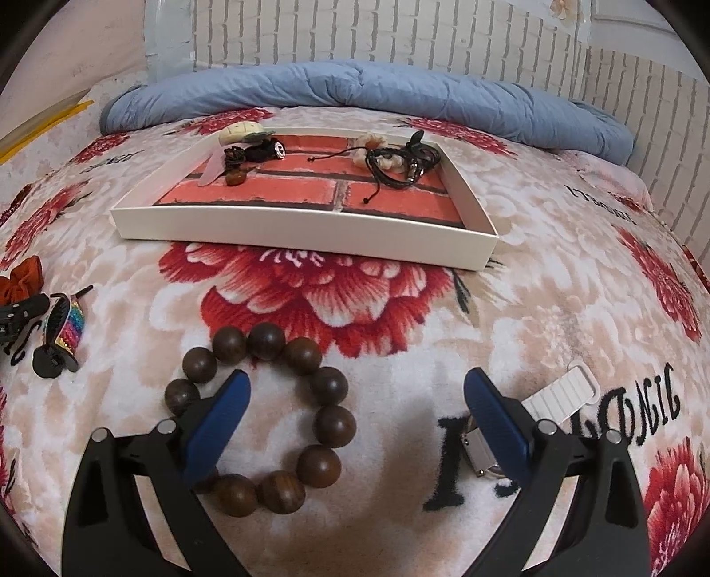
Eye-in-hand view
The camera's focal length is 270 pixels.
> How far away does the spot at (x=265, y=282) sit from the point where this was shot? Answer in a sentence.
The camera is separated from the spot at (x=265, y=282) by 17.3 cm.
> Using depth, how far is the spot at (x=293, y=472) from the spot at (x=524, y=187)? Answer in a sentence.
In the real scene, the spot at (x=293, y=472) and the spot at (x=524, y=187) are separated by 43.1 cm, point to point.
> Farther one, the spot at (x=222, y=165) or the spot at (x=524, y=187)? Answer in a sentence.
Of the two, the spot at (x=222, y=165) and the spot at (x=524, y=187), the farther is the spot at (x=524, y=187).
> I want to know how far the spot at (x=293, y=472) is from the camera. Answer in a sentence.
Relative to the camera, the spot at (x=293, y=472) sits at a depth of 9.8 cm.
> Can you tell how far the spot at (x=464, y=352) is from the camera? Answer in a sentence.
The spot at (x=464, y=352) lies at roughly 15.0 cm from the camera.
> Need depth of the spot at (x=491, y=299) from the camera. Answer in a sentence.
The distance from the camera to the spot at (x=491, y=299) comes out to 18.2 cm.
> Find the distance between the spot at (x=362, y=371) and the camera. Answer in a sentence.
In camera coordinates, the spot at (x=362, y=371) has a depth of 13.7 cm.
